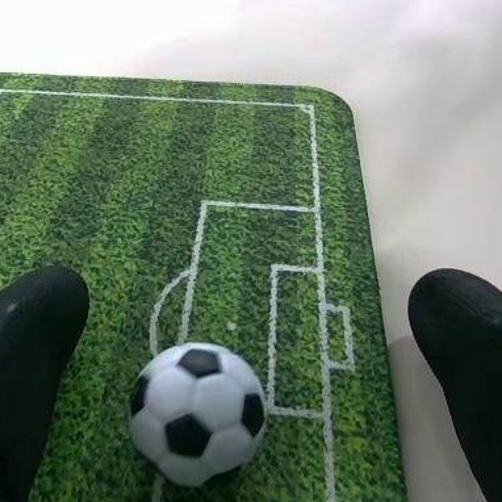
From the image, the width of the ball is estimated at 2.1 cm.
